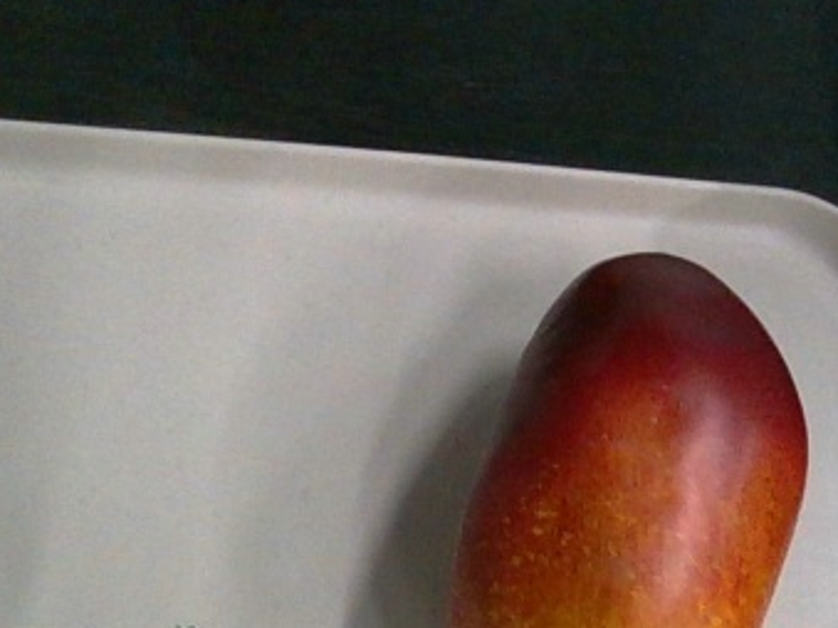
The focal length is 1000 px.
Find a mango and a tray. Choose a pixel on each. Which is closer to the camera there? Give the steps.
Mango: pixel (631, 510), depth: about 17.1 cm
Tray: pixel (60, 396), depth: about 23.0 cm
Depths: 17.1 < 23.0
Closer to the camera: mango
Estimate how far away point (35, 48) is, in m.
0.277
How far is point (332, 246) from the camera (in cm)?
25.5
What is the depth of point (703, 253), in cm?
26.6
